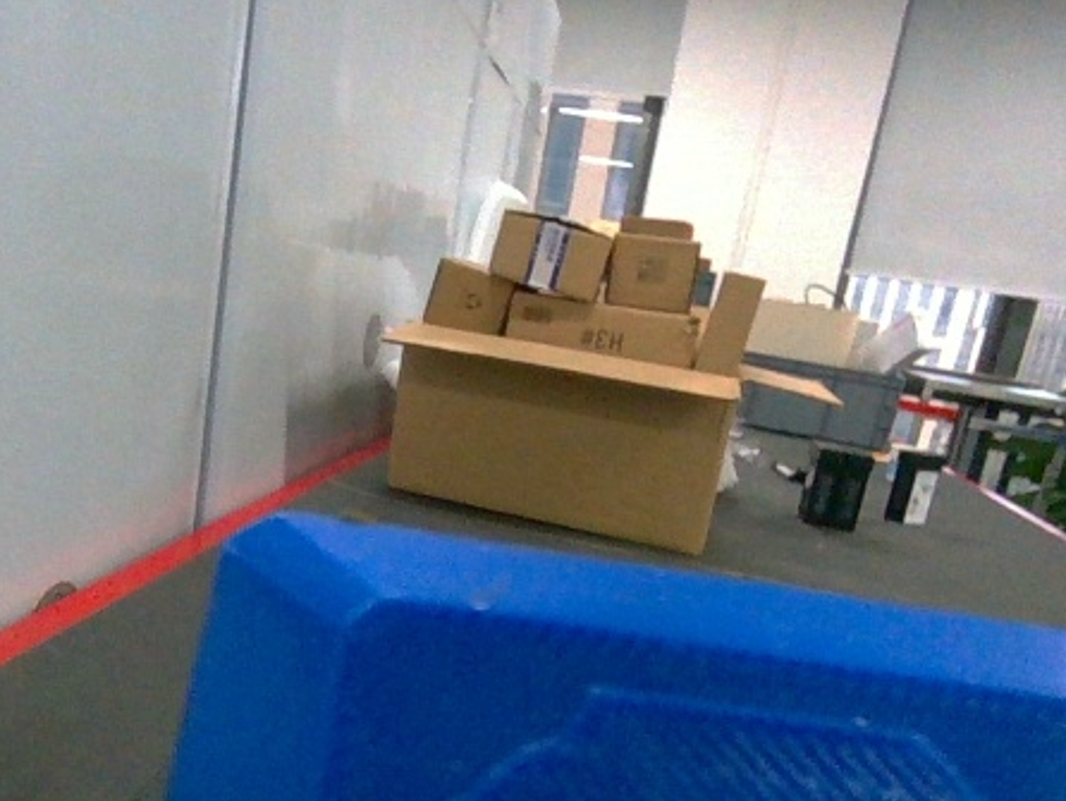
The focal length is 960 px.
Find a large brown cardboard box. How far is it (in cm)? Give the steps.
Position in the image: (548, 254)
Edges: (498, 241), (605, 268)
Size in pixels = √((605 - 498)² + (268 - 241)²) = 110 px
Physical size ≈ 15.8 cm
Depth = focal length · physical size / size in pixels = 960 · 15.8 / 110 = 137.9 cm
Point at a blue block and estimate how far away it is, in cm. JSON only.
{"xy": [388, 668], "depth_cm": 6.9}
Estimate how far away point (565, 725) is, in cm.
7.1
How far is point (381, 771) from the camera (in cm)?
6.8
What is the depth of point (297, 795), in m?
0.070
